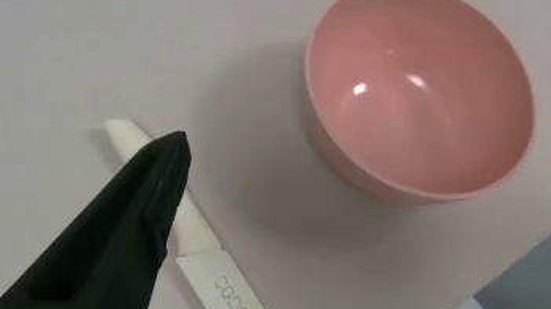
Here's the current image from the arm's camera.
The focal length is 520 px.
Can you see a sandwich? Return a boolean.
False
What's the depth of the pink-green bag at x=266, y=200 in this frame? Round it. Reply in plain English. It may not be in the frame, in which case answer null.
null
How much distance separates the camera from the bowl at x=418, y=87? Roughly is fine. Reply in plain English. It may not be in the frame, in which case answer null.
375 millimeters, roughly.
